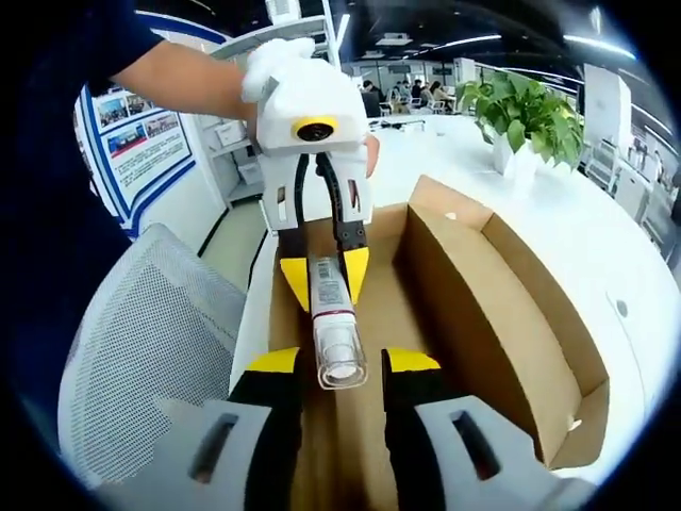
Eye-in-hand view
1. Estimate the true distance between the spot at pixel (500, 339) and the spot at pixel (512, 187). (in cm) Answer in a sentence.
In the real scene, the spot at pixel (500, 339) and the spot at pixel (512, 187) are separated by 49.6cm, point to point.
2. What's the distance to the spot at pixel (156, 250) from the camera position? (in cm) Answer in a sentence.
The spot at pixel (156, 250) is at a depth of 20.8cm.
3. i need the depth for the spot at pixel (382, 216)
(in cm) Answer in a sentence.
The spot at pixel (382, 216) sits 25.2cm from the camera.
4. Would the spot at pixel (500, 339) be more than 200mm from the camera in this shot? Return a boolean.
False
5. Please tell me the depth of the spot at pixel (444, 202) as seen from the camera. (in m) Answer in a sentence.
Seen from the camera, the spot at pixel (444, 202) lies at a depth of 0.256m.
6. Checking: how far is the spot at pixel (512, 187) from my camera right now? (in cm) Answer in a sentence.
In this image, the depth of the spot at pixel (512, 187) is roughly 42.4cm.
